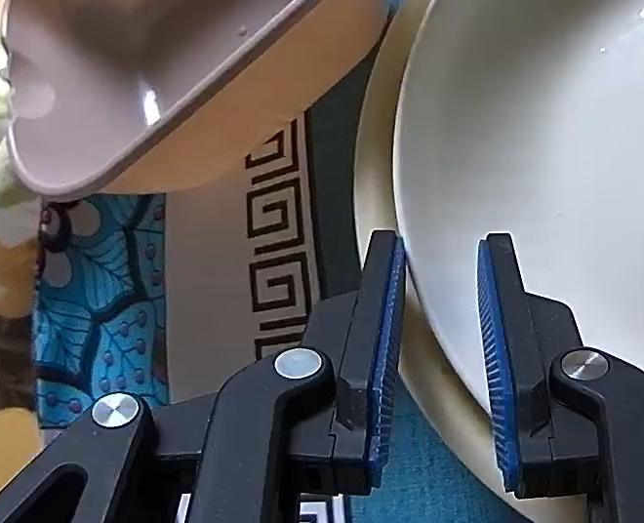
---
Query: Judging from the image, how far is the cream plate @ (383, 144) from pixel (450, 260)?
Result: around 3.2 centimeters
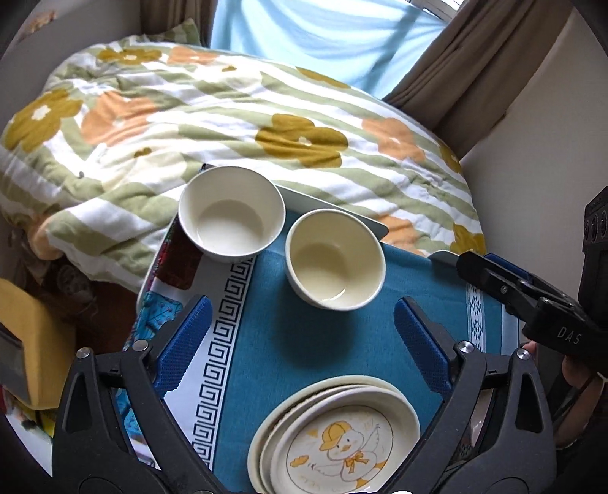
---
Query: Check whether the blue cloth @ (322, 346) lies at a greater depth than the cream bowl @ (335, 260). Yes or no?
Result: no
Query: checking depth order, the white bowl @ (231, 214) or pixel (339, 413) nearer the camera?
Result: pixel (339, 413)
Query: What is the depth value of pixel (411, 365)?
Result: around 26.2 centimeters
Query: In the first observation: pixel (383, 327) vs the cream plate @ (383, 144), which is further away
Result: the cream plate @ (383, 144)
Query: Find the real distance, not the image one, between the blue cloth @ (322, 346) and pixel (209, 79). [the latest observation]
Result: around 86.5 centimeters
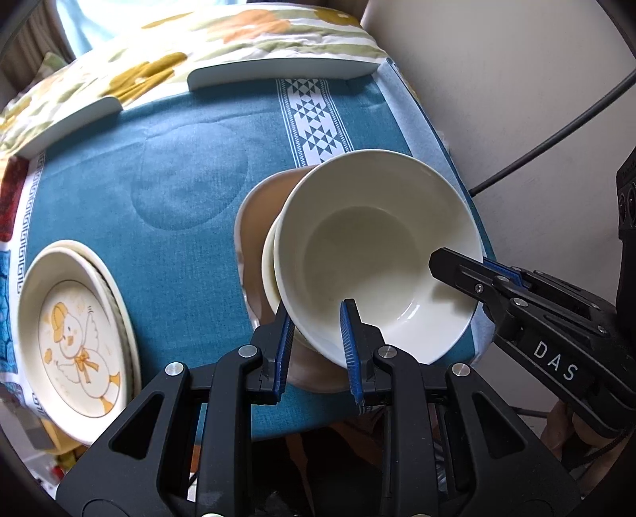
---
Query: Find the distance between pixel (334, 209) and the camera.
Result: around 14.2 centimeters
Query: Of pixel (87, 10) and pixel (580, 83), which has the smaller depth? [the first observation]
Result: pixel (580, 83)
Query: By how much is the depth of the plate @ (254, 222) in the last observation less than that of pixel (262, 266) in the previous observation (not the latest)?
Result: 11.9 centimeters
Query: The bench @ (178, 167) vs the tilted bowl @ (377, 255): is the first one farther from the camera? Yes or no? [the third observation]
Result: yes
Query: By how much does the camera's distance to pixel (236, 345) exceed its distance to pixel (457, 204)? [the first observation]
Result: around 5.7 centimeters
